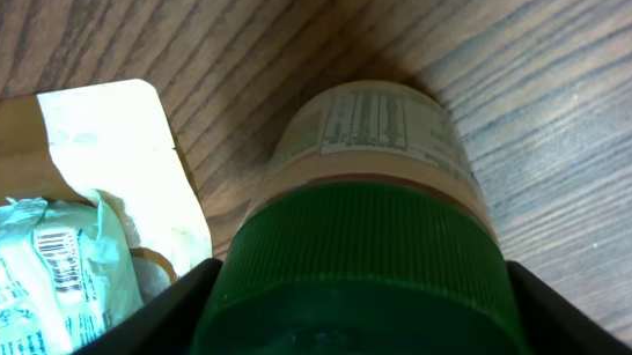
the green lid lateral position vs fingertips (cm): right by 0.2
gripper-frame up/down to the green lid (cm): up by 2.9
